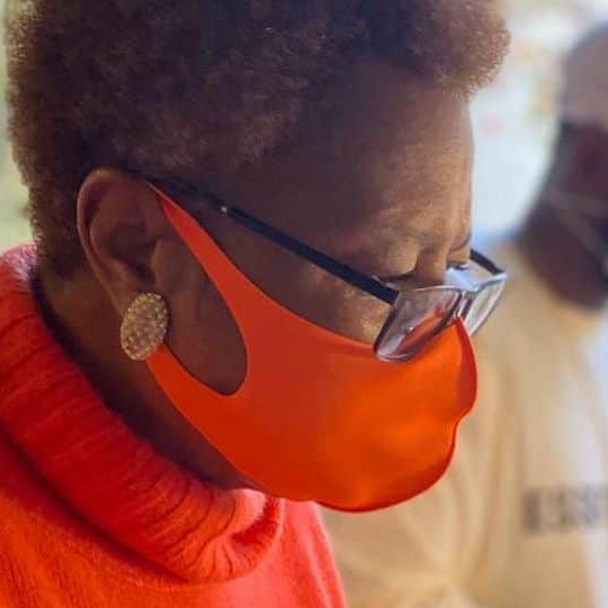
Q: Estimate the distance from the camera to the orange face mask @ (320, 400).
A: ~43 in
